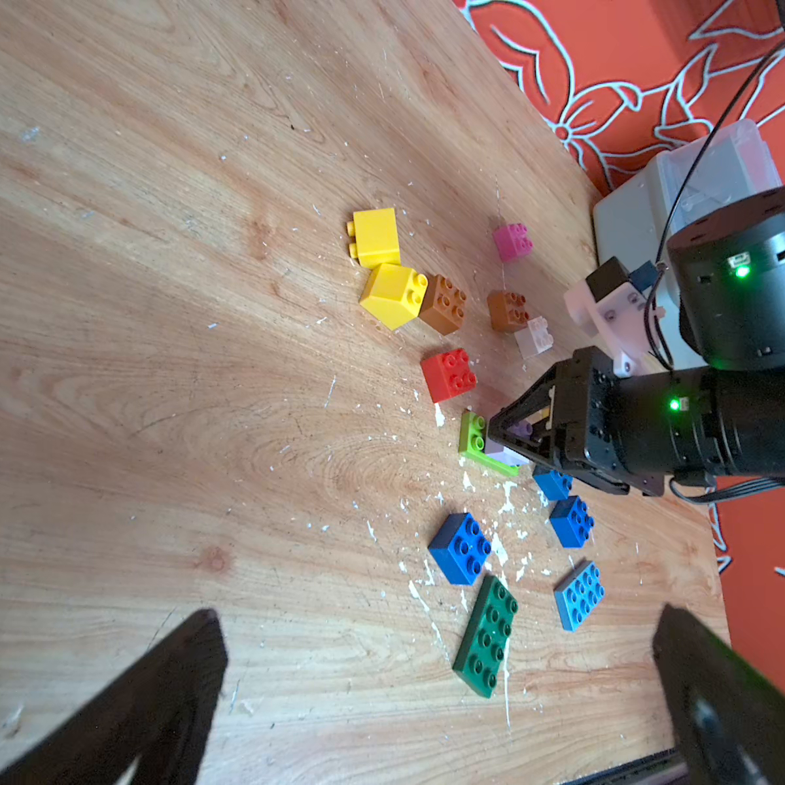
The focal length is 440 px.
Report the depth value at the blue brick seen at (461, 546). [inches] 11.9 in
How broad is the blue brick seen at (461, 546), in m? 0.040 m
